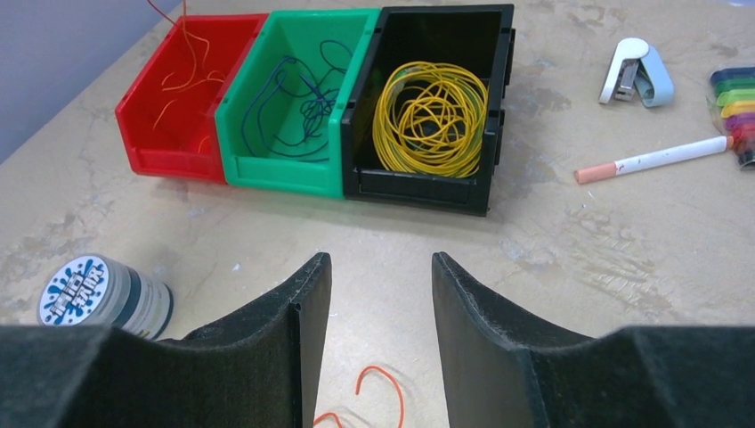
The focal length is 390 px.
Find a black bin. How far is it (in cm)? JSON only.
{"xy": [457, 35], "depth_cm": 36.0}
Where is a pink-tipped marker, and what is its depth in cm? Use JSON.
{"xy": [717, 144], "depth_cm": 30.8}
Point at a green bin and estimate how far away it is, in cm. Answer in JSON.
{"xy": [279, 113], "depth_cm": 41.1}
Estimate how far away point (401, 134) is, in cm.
33.0
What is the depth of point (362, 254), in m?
0.337
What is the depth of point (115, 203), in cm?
42.8
